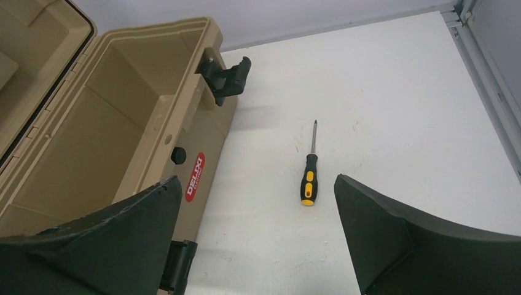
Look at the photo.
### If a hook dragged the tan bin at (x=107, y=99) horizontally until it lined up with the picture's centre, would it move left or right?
Right.

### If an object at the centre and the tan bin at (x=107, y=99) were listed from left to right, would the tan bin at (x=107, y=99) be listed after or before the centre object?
Before.

